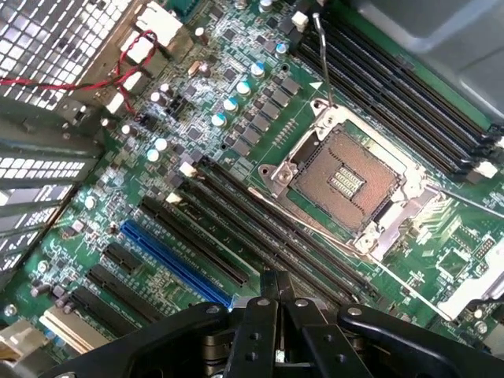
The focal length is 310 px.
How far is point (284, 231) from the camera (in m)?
0.212
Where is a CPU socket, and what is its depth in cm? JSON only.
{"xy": [347, 180], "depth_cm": 20.8}
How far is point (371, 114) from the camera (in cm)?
20.4
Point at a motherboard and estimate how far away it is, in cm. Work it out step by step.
Pixel: (237, 119)
Opposite edges: (86, 181), (498, 169)
Size in pixels = √((498 − 86)² + (181 − 169)²) = 412 px
Real size ≈ 26.8 cm
Depth = focal length × real size ÷ size in pixels = 310 × 26.8 ÷ 412 = 20.2 cm
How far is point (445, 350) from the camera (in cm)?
8.1
